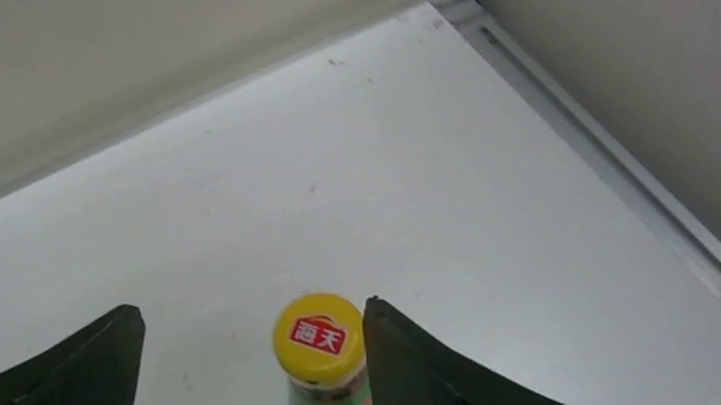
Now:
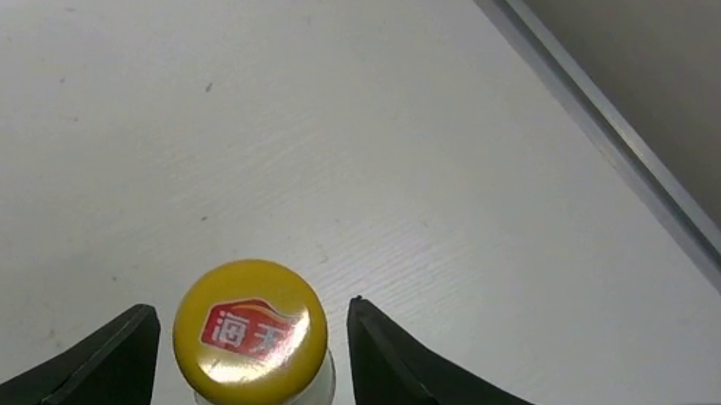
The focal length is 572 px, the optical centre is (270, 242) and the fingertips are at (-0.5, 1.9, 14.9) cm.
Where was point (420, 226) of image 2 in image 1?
[488, 300]
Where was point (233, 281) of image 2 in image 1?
[310, 304]
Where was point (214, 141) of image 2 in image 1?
[316, 230]
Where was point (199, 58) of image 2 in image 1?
[305, 166]
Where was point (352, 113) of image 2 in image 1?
[431, 205]
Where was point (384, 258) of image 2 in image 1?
[455, 327]
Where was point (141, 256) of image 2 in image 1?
[254, 320]
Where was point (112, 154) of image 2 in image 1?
[235, 241]
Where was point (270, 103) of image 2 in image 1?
[362, 199]
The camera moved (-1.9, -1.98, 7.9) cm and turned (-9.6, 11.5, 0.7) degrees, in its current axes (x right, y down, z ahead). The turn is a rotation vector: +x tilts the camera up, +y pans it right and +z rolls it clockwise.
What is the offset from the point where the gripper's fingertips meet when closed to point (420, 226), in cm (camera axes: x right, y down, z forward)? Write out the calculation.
In image 1: (488, 300)
Lens distortion: small
Corrected for the turn = (488, 300) rotated by (9.6, -11.5, -0.7) degrees = (364, 201)
Disparity in x = 364 - 420 = -56 px
Pixels from centre = 364 - 270 = 94 px
Depth = (focal length · move right - pixels from centre · move ahead) / disparity = (572 · (-1.9) - 94 · 7.9) / (-56) = (-1086.8 - 742.6) / (-56) = -1829.4 / (-56) = 32.7 cm
Right of the camera = (x - centre x) · depth / focal length = (420 - 270) · 32.7 / 572 = 8.6 cm
Down from the camera = (y - centre y) · depth / focal length = (226 - 242) · 32.7 / 572 = -0.9 cm
From the fingertips = (right, down, depth) - fingertips = (8.6, -0.9, 32.7) - (-0.5, 1.9, 14.9) = (9.1, -2.8, 17.8) cm
Is that point where the fingertips would close? no
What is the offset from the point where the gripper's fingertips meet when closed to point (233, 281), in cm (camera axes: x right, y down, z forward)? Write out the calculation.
In image 1: (310, 304)
Lens distortion: small
Corrected for the turn = (310, 304) rotated by (9.6, -11.5, -0.7) degrees = (195, 208)
Disparity in y = 208 - 281 = -73 px
Pixels from centre = 208 - 242 = -34 px
Depth = (focal length · move down - pixels from centre · move ahead) / disparity = (572 · (-1.98) - (-34) · 7.9) / (-73) = (-1132.56 - (-268.6)) / (-73) = -863.96 / (-73) = 11.8 cm
Right of the camera = (x - centre x) · depth / focal length = (233 - 270) · 11.8 / 572 = -0.8 cm
Down from the camera = (y - centre y) · depth / focal length = (281 - 242) · 11.8 / 572 = 0.8 cm
From the fingertips = (right, down, depth) - fingertips = (-0.8, 0.8, 11.8) - (-0.5, 1.9, 14.9) = (-0.3, -1.1, -3.1) cm
Is that point where the fingertips would close? no
